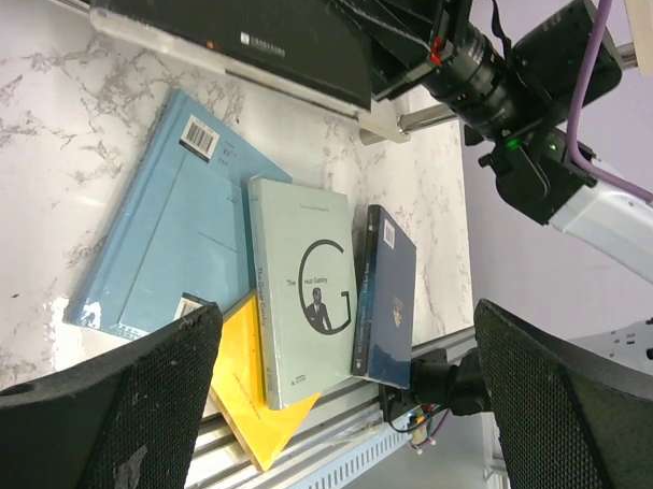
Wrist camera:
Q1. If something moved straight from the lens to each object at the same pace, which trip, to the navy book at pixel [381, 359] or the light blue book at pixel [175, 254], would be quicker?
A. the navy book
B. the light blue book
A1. B

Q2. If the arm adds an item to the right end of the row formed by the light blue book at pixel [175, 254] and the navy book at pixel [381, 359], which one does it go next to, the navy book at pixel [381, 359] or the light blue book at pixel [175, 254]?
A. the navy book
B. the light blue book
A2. A

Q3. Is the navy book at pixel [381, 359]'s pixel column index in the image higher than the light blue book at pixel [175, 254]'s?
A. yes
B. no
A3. A

